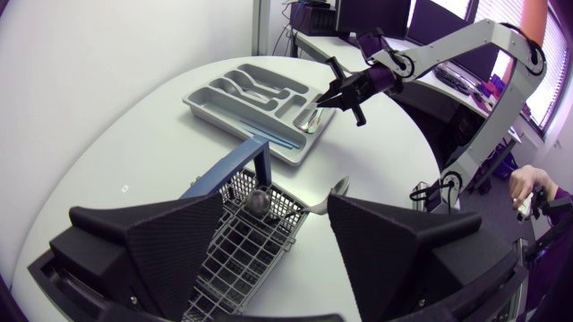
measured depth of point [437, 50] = 0.27 m
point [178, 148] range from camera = 0.46 m
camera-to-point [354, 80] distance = 0.34 m
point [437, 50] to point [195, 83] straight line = 0.72 m
